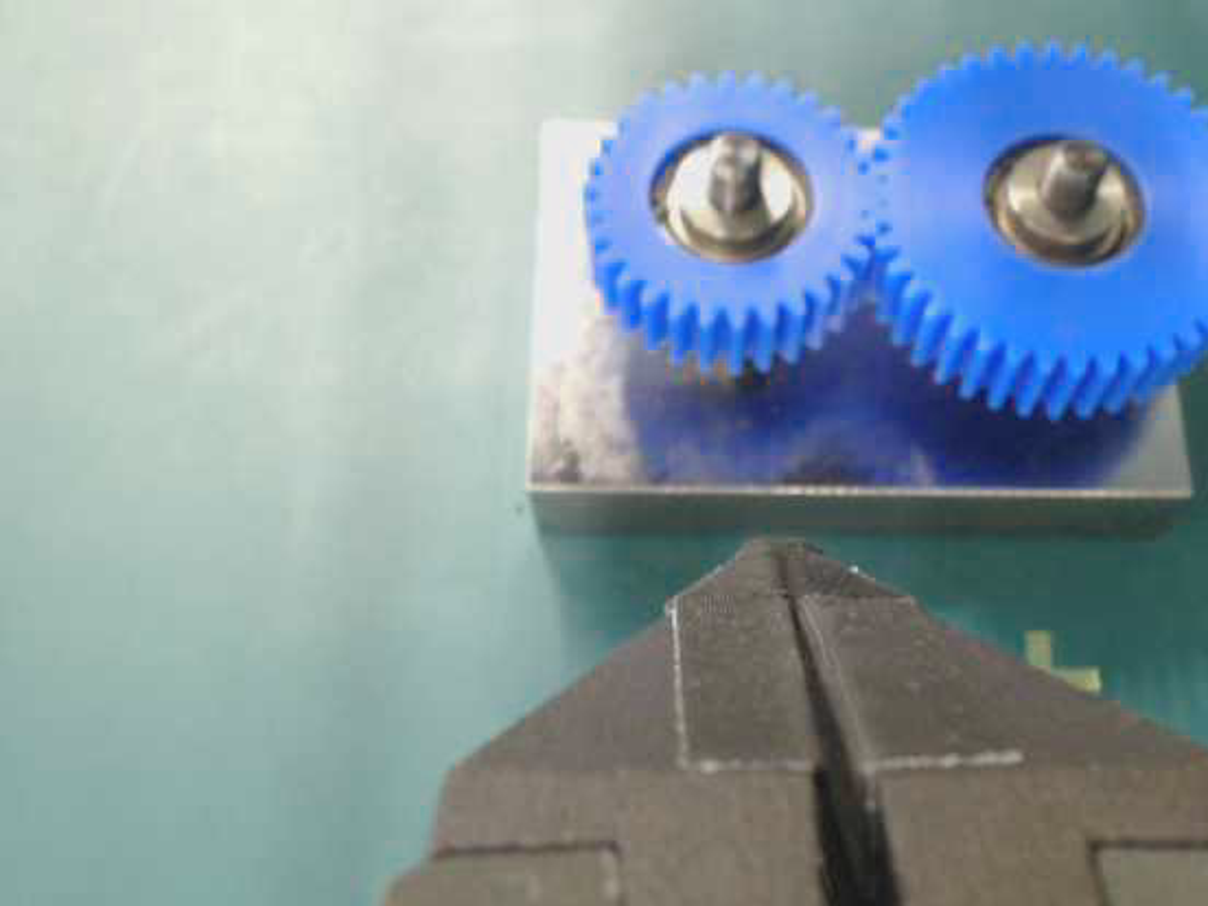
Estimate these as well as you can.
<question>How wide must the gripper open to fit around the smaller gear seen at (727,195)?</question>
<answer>~60 mm.</answer>
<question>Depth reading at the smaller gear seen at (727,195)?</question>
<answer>~291 mm.</answer>
